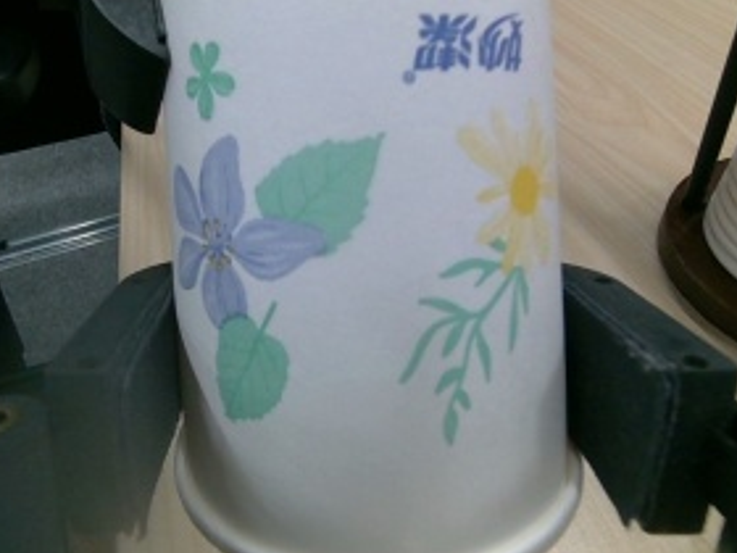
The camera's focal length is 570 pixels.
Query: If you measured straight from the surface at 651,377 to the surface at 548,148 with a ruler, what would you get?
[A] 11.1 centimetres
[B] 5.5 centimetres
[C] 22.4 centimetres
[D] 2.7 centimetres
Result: D
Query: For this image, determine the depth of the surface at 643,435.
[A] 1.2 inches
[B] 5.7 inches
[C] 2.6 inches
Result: C
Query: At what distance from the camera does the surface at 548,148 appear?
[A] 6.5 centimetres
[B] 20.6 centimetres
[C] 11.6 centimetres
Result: A
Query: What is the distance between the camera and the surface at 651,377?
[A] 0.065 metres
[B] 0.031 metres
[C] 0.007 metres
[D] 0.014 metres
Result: A
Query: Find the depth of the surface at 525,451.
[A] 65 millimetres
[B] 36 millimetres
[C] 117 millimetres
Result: A
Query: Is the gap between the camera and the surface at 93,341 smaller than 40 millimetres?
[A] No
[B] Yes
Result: A
